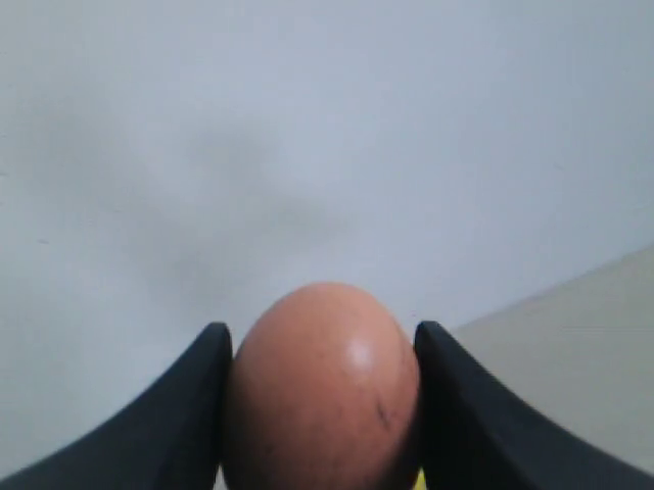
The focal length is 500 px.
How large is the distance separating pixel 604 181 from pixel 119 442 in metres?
0.400

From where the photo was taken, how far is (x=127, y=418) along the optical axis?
7.8cm

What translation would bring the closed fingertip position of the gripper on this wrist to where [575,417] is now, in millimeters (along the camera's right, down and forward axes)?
(164, 95, 213)

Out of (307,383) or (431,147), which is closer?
(307,383)

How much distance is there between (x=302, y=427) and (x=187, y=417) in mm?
19

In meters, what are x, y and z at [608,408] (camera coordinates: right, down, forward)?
(0.179, 0.117, 0.321)

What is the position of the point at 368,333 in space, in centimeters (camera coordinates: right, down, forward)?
(0.8, 1.9, 8.9)

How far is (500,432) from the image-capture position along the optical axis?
0.075m

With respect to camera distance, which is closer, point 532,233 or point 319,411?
point 319,411

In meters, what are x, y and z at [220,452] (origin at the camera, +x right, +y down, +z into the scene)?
(-0.021, 0.046, 0.101)

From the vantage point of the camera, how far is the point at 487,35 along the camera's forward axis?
34.3 cm

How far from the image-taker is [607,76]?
35.0cm

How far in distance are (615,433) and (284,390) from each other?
30.3 centimetres

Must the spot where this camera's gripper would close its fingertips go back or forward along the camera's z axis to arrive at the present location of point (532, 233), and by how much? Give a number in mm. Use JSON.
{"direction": "forward", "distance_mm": 289}

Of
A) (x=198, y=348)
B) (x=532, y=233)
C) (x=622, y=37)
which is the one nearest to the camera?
(x=198, y=348)

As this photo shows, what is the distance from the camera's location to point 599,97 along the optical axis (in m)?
0.357

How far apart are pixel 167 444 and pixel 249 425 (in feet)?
0.060

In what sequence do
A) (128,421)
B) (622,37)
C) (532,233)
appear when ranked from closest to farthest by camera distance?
1. (128,421)
2. (622,37)
3. (532,233)

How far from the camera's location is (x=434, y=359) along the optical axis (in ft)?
0.331

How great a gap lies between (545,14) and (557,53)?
27 mm

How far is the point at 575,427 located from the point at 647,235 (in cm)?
17.3

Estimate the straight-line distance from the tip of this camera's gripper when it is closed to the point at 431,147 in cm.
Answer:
28.1

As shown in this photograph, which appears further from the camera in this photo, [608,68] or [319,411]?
[608,68]

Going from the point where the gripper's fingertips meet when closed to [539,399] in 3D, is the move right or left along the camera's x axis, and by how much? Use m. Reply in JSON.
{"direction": "right", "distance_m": 0.150}

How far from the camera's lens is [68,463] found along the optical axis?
6.6 centimetres

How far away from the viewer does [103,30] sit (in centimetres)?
35.5

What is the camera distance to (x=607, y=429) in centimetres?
31.3
